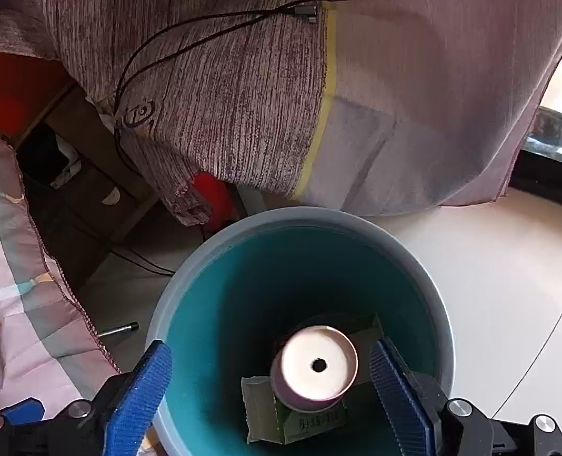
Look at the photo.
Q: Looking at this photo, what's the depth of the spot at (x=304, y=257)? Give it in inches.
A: About 11.7 inches.
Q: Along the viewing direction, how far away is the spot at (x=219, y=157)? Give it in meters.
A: It's roughly 0.281 meters from the lens.
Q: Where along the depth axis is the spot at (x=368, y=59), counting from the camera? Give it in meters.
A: Maybe 0.293 meters.
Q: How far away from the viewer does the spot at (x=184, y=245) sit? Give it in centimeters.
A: Around 80.8 centimeters.
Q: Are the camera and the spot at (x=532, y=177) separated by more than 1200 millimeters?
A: no
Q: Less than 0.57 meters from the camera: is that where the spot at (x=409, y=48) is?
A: yes
